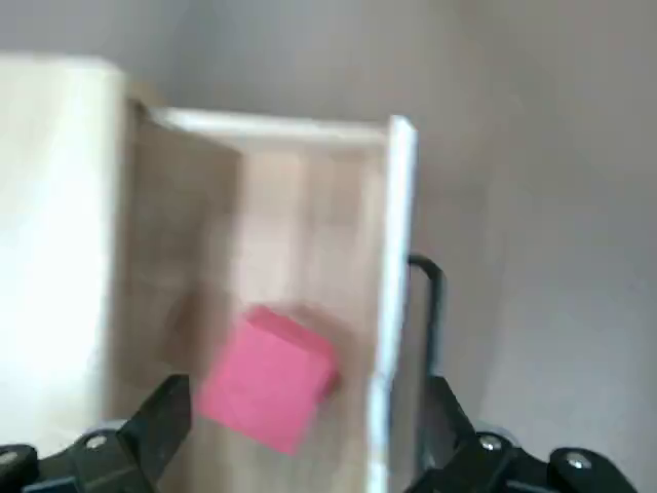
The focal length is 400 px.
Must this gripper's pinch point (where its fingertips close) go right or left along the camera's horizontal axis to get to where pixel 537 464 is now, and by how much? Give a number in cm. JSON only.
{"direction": "right", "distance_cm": 5.9}

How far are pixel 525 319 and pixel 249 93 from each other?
358mm

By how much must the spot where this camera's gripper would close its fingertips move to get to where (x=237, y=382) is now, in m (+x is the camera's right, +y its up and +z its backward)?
(-0.043, -0.022, -0.064)

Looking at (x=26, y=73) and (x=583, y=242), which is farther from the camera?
(x=583, y=242)

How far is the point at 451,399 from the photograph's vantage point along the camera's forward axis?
0.393 feet

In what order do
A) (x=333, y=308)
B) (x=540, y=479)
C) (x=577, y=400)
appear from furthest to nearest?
1. (x=577, y=400)
2. (x=333, y=308)
3. (x=540, y=479)

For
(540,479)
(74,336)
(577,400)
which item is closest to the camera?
(540,479)

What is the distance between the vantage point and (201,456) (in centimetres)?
33.8

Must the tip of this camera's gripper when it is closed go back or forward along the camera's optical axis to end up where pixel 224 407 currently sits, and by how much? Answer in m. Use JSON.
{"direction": "forward", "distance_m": 0.063}

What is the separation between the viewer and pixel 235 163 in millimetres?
340

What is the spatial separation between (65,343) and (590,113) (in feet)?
1.568

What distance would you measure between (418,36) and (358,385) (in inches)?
13.65

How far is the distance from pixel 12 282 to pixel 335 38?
0.355 metres

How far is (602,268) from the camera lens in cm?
38.9

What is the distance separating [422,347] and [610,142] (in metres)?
0.278

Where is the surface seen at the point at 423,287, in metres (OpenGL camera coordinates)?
(0.092, -0.034, -0.392)

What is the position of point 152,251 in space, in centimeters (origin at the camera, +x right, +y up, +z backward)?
(-12.4, 0.1, -27.8)

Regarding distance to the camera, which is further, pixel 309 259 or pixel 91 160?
pixel 309 259

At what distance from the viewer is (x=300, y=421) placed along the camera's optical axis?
0.716ft

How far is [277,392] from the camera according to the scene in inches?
8.65

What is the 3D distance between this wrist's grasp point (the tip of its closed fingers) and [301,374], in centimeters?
6.6

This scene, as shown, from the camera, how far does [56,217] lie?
7.99 inches

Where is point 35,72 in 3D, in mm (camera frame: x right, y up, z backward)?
(-151, 92, -203)

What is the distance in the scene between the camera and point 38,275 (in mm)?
202

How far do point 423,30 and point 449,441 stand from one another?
41.3 centimetres

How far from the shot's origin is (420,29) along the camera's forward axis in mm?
405
